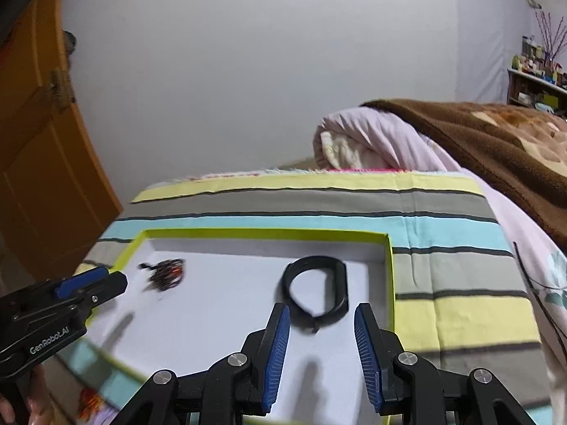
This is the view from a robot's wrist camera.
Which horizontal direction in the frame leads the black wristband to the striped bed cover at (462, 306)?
Right.
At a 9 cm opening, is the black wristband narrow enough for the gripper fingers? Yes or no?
Yes.
